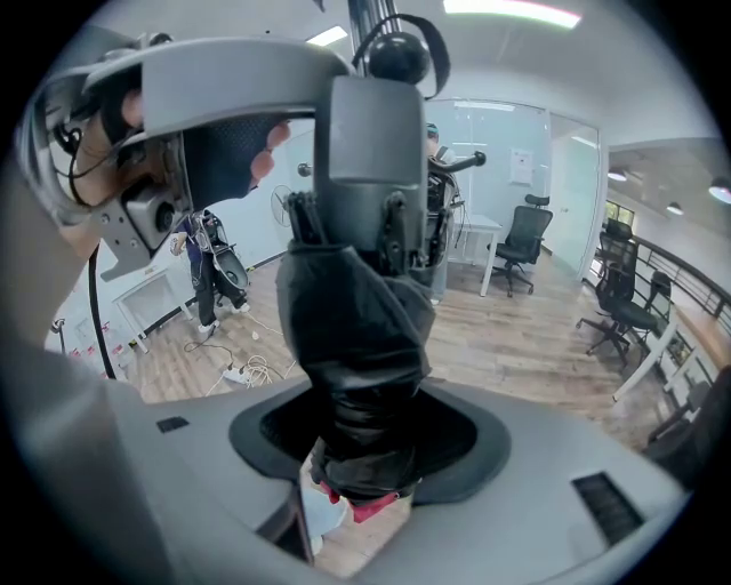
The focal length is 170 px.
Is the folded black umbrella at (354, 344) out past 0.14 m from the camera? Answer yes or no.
no
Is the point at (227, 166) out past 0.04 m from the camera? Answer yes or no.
yes
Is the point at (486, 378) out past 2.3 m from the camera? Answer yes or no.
no
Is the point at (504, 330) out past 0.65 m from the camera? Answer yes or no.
yes
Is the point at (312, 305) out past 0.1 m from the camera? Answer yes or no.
no
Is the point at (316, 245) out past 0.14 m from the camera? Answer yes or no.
no
